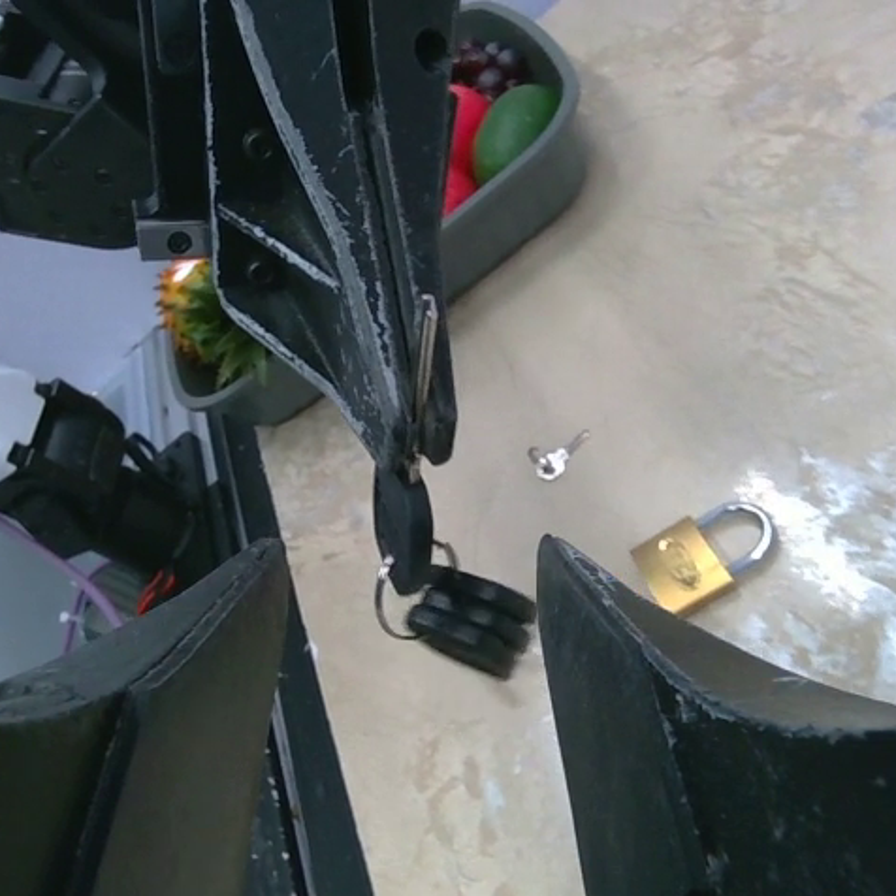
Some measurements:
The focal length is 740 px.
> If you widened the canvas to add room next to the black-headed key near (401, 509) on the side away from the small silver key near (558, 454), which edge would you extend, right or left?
Left
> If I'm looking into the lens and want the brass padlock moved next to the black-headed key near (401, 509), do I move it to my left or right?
Right
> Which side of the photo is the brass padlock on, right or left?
Right
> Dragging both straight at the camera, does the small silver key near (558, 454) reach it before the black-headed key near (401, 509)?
No
